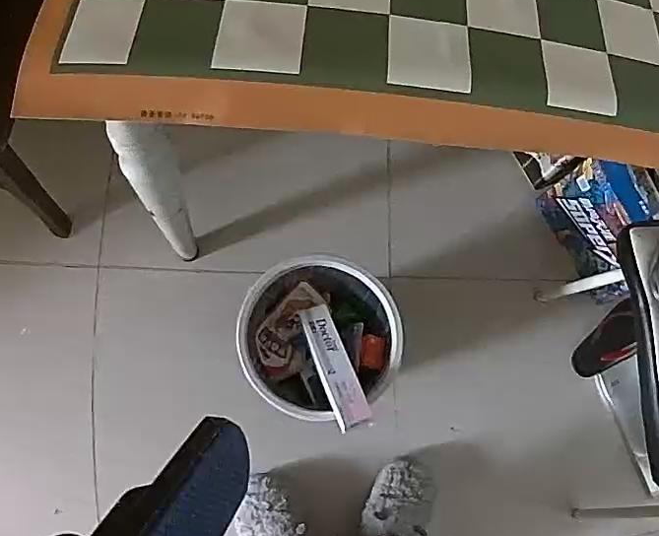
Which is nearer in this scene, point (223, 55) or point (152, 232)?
point (223, 55)

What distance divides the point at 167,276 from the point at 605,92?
0.898 m

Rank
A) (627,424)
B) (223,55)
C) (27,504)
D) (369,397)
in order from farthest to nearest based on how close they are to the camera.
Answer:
(627,424), (27,504), (369,397), (223,55)

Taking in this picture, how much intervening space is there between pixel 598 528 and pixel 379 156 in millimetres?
944

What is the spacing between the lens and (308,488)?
3.610ft

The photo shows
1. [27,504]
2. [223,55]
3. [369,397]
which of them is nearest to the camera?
[223,55]

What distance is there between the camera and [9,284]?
1.132 m

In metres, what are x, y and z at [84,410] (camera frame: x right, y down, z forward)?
(-0.492, 0.271, 1.091)

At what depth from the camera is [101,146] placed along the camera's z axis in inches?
48.19

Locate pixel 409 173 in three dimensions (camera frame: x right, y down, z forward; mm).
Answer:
(170, -202, 1281)

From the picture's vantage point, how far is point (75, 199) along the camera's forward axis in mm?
1190

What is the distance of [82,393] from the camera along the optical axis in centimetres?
109.8

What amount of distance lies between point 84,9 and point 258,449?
0.849 m

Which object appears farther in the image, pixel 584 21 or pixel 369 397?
pixel 369 397

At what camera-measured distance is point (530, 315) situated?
1.231 meters

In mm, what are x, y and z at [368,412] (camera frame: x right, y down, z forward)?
(51, 203, 836)

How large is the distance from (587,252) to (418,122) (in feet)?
2.725

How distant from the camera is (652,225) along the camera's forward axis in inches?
32.74

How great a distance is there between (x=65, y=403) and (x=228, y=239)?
1.536 feet

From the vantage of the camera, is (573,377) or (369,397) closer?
(369,397)

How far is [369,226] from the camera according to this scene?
1.245 metres

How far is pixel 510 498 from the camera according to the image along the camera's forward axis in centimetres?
112.8

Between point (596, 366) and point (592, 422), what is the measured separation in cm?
12.6
